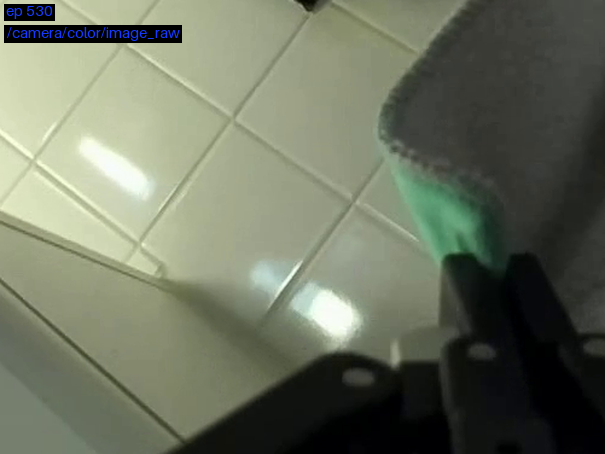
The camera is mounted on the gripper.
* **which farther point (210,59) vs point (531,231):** point (210,59)
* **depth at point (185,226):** 62.8 centimetres
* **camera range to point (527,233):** 17.4 centimetres
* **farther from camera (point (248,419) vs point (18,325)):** point (18,325)
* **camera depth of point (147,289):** 54.3 centimetres
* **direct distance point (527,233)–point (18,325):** 18.9 centimetres
